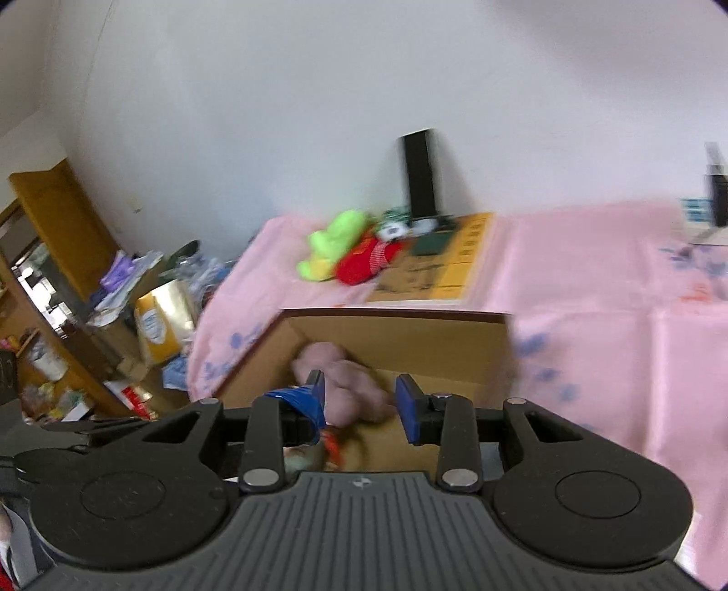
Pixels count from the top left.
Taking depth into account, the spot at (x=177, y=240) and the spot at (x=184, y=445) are 149.4 cm apart.
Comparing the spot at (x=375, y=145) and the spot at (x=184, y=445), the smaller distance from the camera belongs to the spot at (x=184, y=445).
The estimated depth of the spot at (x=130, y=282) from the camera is 95.5 cm.
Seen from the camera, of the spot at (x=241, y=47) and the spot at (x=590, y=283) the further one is the spot at (x=241, y=47).
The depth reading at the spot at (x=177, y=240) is 131.3 cm.
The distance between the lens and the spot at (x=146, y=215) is 131.7 cm.
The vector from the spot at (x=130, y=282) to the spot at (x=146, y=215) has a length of 54.0 cm.
